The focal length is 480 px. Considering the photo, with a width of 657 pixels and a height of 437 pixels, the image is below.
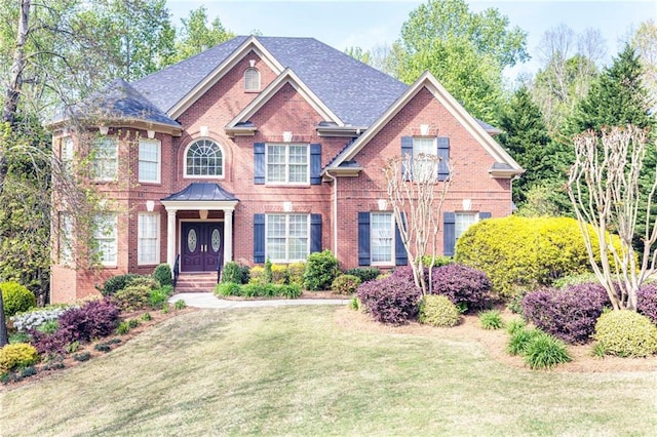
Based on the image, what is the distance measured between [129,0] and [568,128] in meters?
21.3

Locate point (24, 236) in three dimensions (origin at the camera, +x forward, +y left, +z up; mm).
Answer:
(11797, 7532, -445)

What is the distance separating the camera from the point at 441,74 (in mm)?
33656

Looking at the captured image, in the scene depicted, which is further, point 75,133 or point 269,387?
point 75,133

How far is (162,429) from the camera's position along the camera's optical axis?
6598 mm

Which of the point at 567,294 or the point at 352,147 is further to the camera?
the point at 352,147

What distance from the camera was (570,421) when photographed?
5.69 meters

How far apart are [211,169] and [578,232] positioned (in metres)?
13.5

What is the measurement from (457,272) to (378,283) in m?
2.06

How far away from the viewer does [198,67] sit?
22.2 m

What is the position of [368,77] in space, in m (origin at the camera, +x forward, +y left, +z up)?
(22.89, -1.90, 6.78)

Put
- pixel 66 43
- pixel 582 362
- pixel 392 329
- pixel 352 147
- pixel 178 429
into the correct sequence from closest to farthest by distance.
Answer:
pixel 178 429 → pixel 582 362 → pixel 392 329 → pixel 66 43 → pixel 352 147

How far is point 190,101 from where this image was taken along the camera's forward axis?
1914cm

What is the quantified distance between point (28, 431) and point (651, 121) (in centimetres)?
2482

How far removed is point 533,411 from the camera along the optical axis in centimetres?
599

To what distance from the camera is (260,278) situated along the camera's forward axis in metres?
17.0

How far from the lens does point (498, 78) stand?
40.9m

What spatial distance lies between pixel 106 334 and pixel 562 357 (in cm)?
995

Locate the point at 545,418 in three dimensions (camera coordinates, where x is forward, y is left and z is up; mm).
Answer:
(5805, -2644, -2431)

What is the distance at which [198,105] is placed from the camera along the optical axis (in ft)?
63.5

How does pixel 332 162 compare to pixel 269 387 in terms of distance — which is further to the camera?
pixel 332 162

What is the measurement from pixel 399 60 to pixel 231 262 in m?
32.5

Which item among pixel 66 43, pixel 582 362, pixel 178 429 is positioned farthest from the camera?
pixel 66 43
